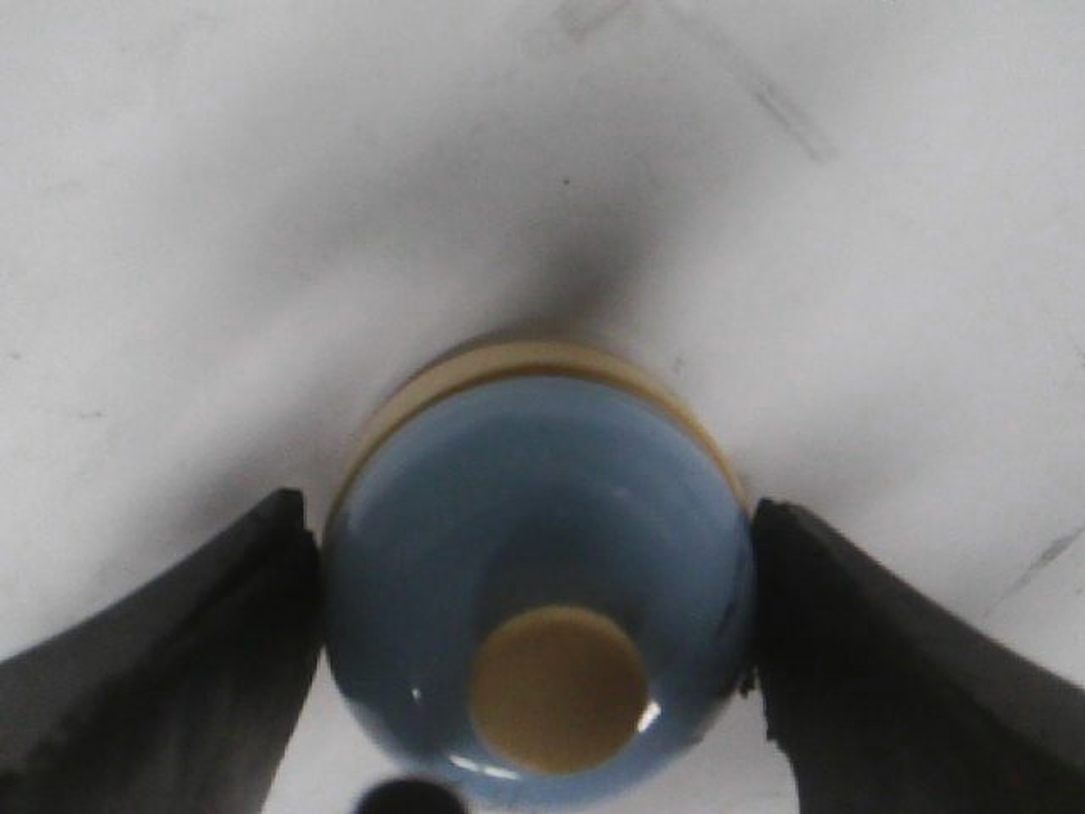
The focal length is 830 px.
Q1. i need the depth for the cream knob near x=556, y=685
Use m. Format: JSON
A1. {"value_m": 0.093}

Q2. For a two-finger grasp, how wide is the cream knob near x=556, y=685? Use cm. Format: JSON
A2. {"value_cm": 2.0}

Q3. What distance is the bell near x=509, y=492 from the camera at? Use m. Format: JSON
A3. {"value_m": 0.098}

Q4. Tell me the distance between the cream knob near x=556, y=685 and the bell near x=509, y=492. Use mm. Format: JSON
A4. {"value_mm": 22}

